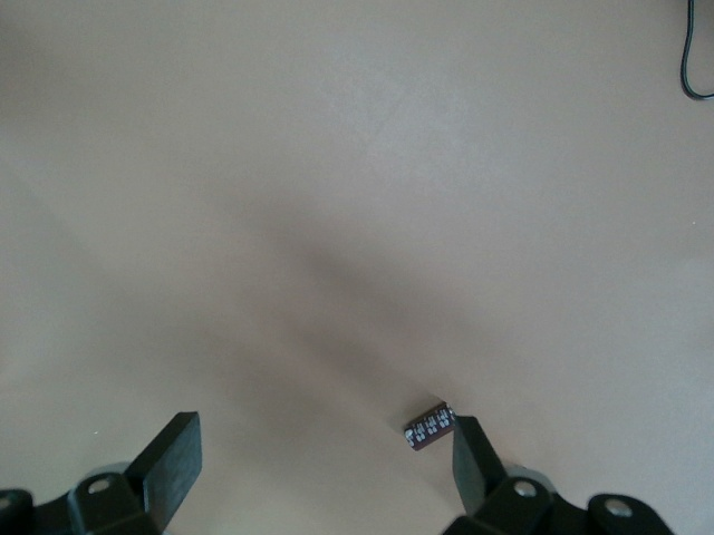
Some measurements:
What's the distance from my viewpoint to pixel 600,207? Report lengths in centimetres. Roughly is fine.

46 centimetres

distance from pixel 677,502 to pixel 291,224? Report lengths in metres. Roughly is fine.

0.58 metres

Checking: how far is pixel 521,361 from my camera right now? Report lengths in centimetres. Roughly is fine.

50 centimetres

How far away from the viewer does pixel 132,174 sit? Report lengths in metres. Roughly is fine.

0.49 metres

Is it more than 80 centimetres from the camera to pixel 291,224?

no

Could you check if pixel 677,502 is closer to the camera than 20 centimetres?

no

